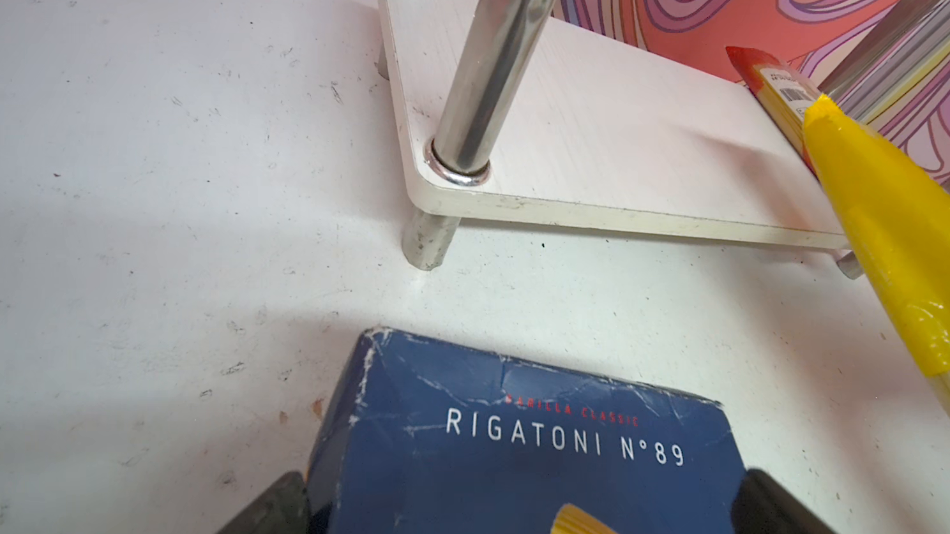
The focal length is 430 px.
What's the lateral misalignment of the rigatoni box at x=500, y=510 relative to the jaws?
0.4 centimeters left
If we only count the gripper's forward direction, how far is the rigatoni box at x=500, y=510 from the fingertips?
about 1.2 centimeters
